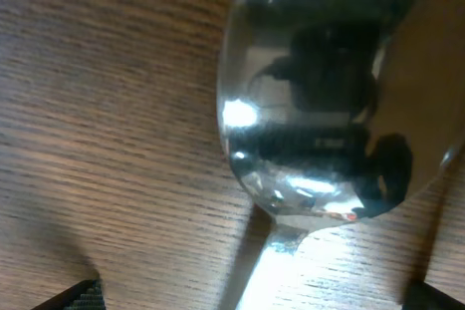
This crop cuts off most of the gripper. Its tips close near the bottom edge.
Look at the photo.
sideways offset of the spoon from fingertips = right 18 mm
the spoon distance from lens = 53 mm
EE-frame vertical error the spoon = up 64 mm
